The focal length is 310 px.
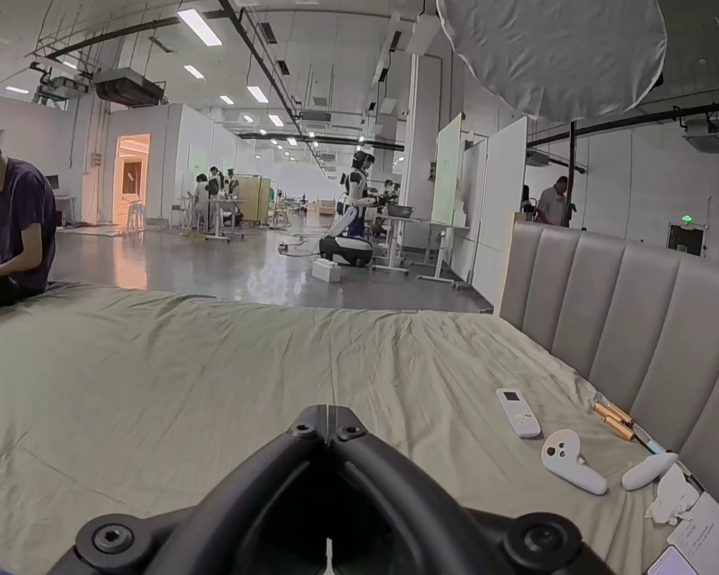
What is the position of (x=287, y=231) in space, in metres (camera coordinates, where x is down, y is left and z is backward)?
(-1.171, 1.492, -6.355)

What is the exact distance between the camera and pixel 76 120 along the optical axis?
14.471 ft

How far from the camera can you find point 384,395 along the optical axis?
21.79 inches

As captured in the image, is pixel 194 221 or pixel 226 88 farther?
pixel 226 88

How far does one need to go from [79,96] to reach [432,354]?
8.684 m

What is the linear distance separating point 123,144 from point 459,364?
27.554ft

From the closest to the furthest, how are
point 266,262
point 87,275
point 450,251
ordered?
1. point 87,275
2. point 266,262
3. point 450,251

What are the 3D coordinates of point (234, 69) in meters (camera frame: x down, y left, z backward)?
(-5.050, 2.784, -5.653)

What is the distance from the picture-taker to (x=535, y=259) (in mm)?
850

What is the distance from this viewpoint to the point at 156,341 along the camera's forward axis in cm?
60.1

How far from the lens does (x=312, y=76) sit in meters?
6.419

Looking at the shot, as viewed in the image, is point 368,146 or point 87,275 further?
point 368,146

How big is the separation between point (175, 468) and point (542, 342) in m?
0.901

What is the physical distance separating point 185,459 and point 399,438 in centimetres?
30.8

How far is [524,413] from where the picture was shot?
49.0 cm

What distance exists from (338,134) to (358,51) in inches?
82.56

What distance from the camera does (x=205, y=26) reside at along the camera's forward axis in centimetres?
299.2

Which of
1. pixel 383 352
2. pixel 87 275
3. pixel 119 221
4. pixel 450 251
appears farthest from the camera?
pixel 119 221

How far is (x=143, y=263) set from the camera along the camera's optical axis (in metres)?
3.259

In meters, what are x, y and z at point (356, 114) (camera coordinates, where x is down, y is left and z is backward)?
(-4.211, -0.001, -6.902)

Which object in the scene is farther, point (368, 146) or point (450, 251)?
point (368, 146)

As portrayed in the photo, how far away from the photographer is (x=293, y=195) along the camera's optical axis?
22.155ft

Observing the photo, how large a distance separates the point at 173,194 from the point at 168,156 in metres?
0.908
